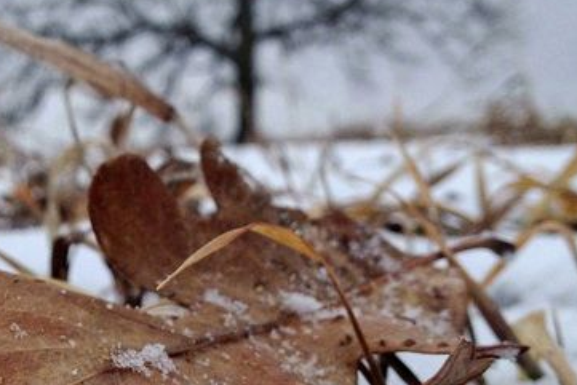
| the dry grass blade at <470, 283> distance from viewpoint (cm) | 26.1 |
